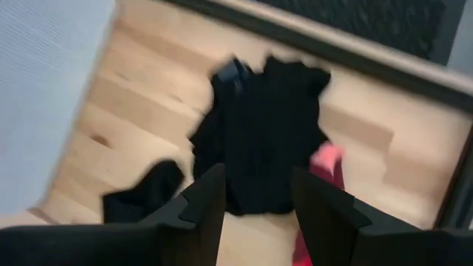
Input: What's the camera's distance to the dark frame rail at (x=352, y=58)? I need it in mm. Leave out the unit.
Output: 293
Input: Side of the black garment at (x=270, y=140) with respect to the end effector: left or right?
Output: right
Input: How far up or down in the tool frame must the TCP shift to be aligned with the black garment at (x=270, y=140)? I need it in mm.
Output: 45 down
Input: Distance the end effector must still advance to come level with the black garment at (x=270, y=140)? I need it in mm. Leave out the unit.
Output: 154
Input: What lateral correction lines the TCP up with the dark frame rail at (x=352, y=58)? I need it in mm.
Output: 131 right
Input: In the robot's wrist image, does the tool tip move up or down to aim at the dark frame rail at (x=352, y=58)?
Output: up
